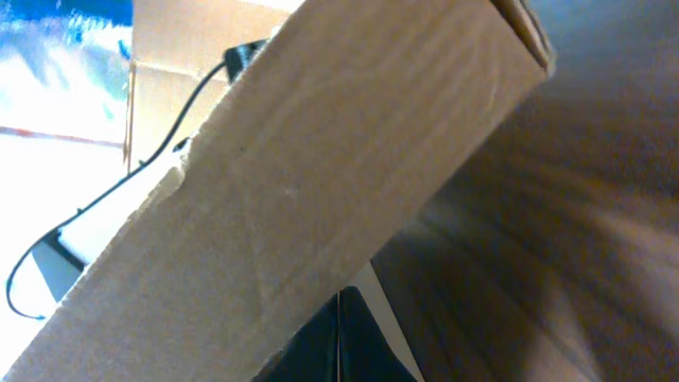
Looking at this photo, what's the depth of the spot at pixel x=92, y=291?
(A) 2.4 inches (B) 7.1 inches (C) 5.0 inches (D) 3.5 inches
=> A
how much further is the spot at pixel x=23, y=154 than the spot at pixel x=420, y=230 from the cam
(A) 30.7 inches (B) 45.8 inches (C) 68.3 inches
=> A
Of the spot at pixel x=540, y=296 and the spot at pixel x=481, y=223, which lies nearer to the camera?
(A) the spot at pixel x=481, y=223 (B) the spot at pixel x=540, y=296
=> B
Find the distance between the spot at pixel x=283, y=337 and the camera.
(A) 1.8 inches (B) 2.8 inches
=> B
Could you tell me how far apart the spot at pixel x=502, y=99 and the spot at pixel x=92, y=291 really are?
(A) 6.4 inches (B) 3.3 inches (C) 12.6 inches (D) 24.7 inches
=> B
Measure the spot at pixel x=540, y=296 to the spot at pixel x=420, y=230, straight line.
(A) 24.4 inches (B) 6.0 inches (C) 3.0 inches (D) 12.1 inches
=> C
From the viewpoint of this shot, is the spot at pixel x=502, y=99 under 1.6 inches away?
(A) Yes (B) No
=> B
Find the real distance, not the image one, between the spot at pixel x=23, y=154 and the spot at pixel x=481, y=223.
(A) 48.7 inches (B) 10.3 inches (C) 105.6 inches (D) 22.4 inches
=> A
